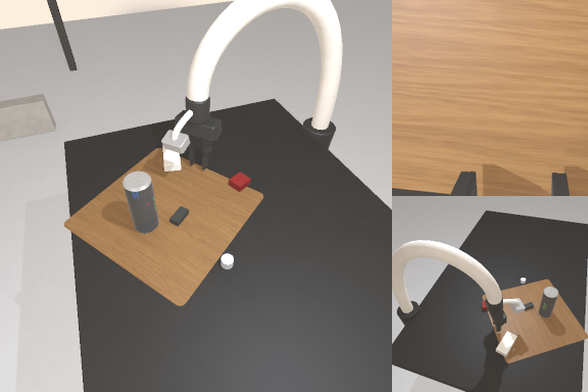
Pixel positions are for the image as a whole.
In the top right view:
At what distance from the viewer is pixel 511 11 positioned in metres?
0.108

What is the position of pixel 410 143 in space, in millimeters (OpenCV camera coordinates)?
(-34, 20, 132)

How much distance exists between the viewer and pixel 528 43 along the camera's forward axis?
0.362 ft

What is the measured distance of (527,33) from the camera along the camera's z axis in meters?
0.109

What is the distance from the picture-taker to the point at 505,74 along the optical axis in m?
0.115

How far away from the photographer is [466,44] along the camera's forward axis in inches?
4.54

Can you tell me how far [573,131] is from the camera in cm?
11.6

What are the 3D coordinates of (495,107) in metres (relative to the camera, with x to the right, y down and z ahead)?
(0.003, 0.004, 0.120)

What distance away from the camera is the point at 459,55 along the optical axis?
0.117 meters

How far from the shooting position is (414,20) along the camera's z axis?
117 mm

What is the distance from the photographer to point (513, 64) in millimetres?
114
